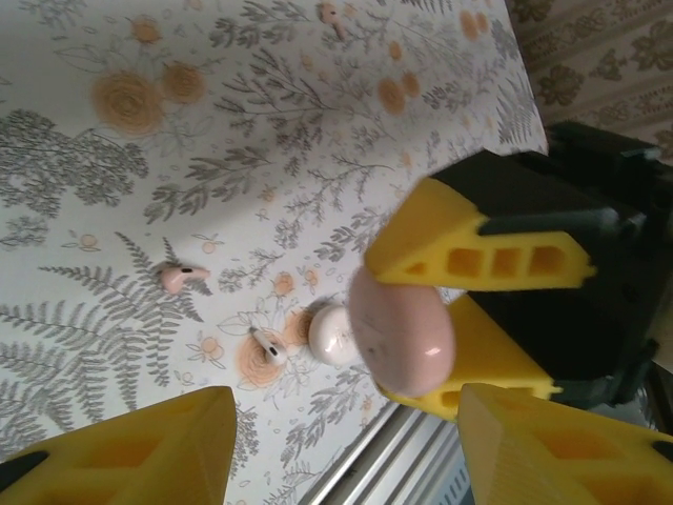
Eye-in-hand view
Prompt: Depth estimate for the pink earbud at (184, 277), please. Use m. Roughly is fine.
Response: Approximately 0.26 meters.

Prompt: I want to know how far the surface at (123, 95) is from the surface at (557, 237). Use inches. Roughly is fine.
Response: Approximately 10 inches.

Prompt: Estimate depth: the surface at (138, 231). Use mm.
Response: Approximately 257 millimeters.

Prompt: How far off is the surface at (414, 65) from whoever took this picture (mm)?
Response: Approximately 459 millimeters.

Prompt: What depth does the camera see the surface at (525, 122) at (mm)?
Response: Approximately 623 millimeters.

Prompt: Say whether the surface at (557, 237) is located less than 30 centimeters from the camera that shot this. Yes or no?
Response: Yes.

